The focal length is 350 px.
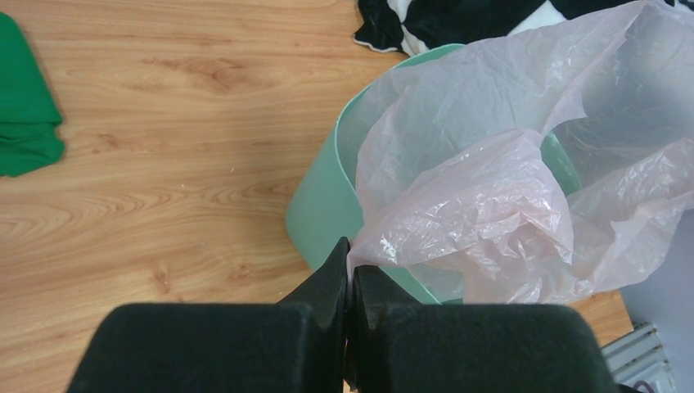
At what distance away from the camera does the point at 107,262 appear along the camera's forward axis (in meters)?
0.390

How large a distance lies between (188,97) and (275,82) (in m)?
0.124

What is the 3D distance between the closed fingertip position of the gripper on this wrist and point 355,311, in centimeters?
7.5

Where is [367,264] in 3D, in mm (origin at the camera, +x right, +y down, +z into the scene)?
(4, 20, 112)

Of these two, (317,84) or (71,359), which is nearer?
(71,359)

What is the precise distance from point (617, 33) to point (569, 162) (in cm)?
9.6

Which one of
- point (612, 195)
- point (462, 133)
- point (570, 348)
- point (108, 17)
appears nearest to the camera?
point (570, 348)

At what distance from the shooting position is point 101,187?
40.6cm

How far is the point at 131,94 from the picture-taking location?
0.444 meters

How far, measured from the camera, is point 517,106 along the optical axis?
0.209 meters

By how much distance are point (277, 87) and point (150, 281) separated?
12.33 inches

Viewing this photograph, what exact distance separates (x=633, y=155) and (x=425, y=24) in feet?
1.329

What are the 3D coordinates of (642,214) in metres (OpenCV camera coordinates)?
(0.179, 0.009, 0.217)

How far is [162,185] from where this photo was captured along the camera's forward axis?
0.432 m

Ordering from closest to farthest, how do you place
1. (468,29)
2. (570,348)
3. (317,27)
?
(570,348)
(468,29)
(317,27)

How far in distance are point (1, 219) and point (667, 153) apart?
1.928 feet

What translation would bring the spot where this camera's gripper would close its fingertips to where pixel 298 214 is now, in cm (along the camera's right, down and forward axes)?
(-6.2, -0.3, 25.4)

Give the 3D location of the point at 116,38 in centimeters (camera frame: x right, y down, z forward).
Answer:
(-30.9, -21.2, 45.5)

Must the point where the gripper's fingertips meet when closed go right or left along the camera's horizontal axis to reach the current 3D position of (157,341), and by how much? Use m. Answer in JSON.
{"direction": "left", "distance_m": 0.017}

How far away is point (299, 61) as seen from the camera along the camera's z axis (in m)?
0.552

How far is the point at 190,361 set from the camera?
3.1 centimetres

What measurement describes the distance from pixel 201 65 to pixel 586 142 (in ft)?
1.548

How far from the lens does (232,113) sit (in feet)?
1.603

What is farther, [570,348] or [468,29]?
[468,29]

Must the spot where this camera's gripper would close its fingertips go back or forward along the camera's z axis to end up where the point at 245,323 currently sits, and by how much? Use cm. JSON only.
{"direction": "back", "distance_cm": 11.6}

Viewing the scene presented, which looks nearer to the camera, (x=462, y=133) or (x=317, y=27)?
(x=462, y=133)

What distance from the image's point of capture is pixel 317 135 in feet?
1.738
